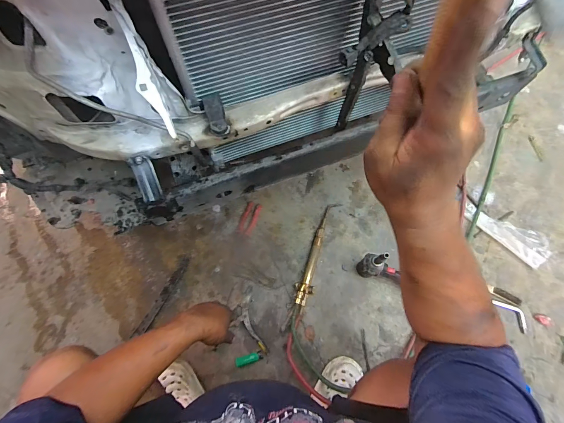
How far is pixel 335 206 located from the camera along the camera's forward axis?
1.000m

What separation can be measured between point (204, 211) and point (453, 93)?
909mm

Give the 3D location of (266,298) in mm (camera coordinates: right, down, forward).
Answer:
(-49, 279, 933)

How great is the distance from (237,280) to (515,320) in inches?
34.41

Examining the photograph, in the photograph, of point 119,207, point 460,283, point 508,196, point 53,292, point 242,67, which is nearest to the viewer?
point 460,283

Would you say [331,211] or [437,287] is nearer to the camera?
[437,287]

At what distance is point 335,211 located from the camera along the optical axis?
1000 mm

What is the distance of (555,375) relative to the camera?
2.862 feet

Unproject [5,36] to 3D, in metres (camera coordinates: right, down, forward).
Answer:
(-0.337, -0.214, 0.354)

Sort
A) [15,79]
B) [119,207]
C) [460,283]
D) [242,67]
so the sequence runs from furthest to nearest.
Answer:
[119,207]
[242,67]
[15,79]
[460,283]

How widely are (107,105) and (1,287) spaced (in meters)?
0.840

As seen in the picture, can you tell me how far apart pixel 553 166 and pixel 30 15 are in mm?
1542

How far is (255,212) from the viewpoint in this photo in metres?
0.985

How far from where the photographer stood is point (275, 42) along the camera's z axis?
515mm

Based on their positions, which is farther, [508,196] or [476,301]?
[508,196]

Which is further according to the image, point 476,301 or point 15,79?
point 15,79

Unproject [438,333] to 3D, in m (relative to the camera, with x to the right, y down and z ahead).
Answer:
(0.194, 0.151, 0.359)

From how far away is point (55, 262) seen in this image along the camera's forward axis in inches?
36.07

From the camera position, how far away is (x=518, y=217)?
100.0 cm

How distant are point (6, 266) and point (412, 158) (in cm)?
118.7

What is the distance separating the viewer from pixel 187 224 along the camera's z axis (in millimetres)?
1047

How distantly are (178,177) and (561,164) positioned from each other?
53.79 inches

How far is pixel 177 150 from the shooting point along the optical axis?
1.780 feet
